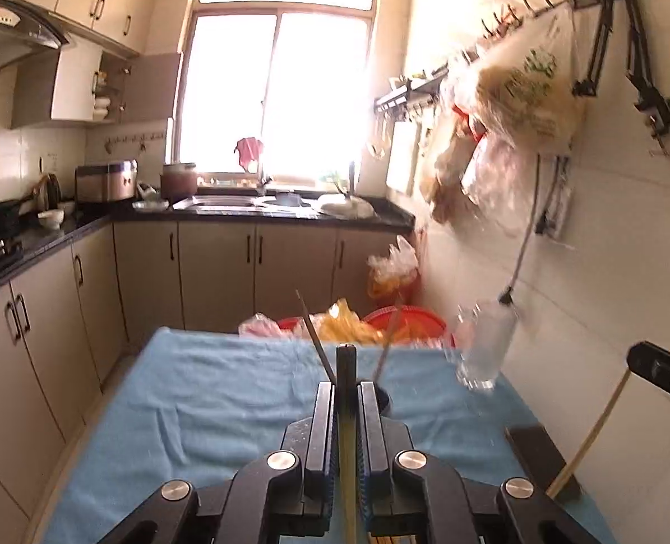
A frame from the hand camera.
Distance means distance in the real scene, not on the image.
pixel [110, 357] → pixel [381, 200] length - 68.7 in
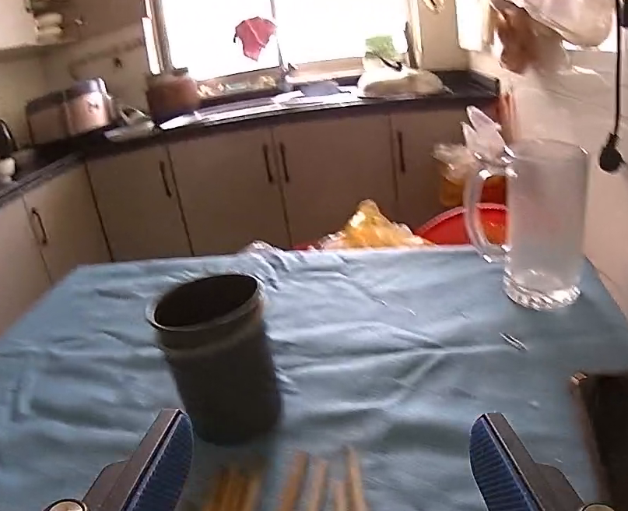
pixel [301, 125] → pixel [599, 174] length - 38.9 in
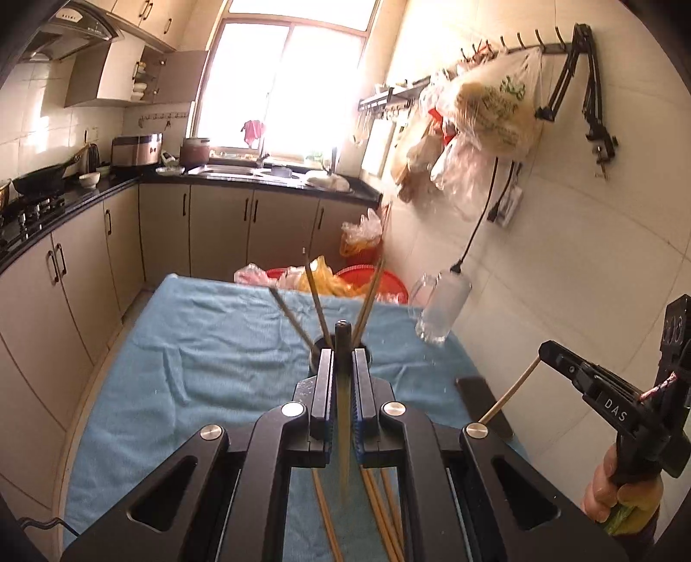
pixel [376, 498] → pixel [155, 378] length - 14.2 in
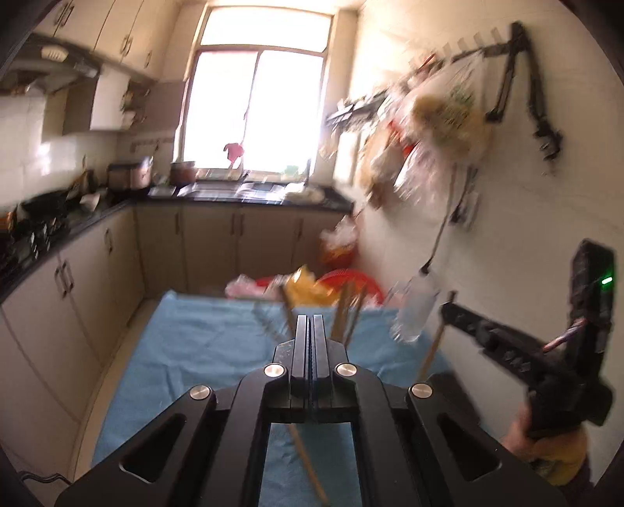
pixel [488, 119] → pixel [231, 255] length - 59.8 in
